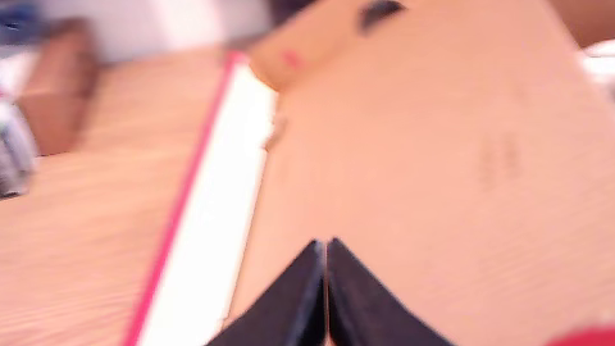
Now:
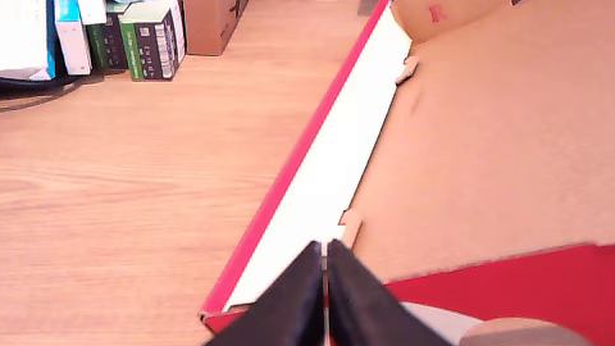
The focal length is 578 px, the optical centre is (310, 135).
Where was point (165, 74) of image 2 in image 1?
[13, 190]
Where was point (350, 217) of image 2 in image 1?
hidden
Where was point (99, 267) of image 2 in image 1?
out of view
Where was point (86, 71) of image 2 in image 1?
out of view
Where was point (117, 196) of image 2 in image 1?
out of view
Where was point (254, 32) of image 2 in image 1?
[111, 113]
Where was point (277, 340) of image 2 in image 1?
on the gripper
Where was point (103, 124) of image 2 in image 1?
out of view
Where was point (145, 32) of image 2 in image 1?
out of view
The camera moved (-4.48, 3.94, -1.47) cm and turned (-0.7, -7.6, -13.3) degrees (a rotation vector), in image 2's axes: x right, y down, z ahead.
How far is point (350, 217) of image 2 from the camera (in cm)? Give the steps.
Same point in image 1: hidden, so can't triangulate
Estimated depth ~ 29.0 cm
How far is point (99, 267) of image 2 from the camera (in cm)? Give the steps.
Same point in image 1: out of view, so can't triangulate
Estimated depth ~ 29.6 cm
